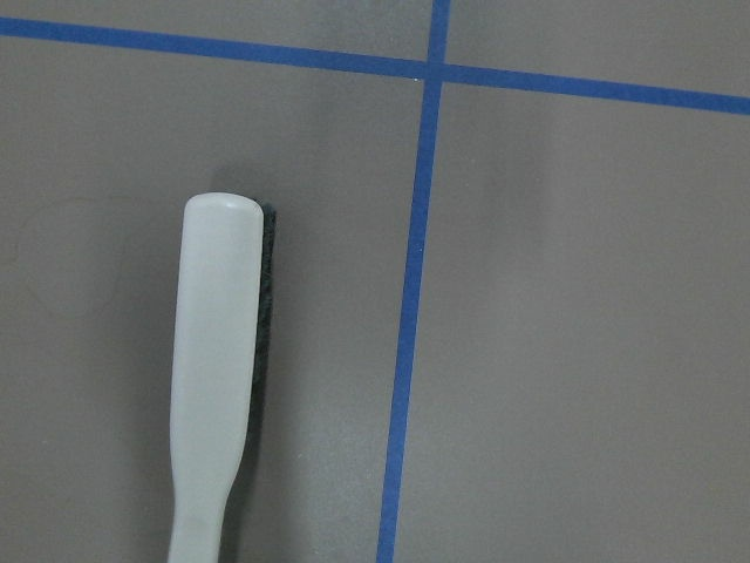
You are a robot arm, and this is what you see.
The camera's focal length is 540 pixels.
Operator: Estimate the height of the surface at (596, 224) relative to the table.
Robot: 0.0 centimeters.
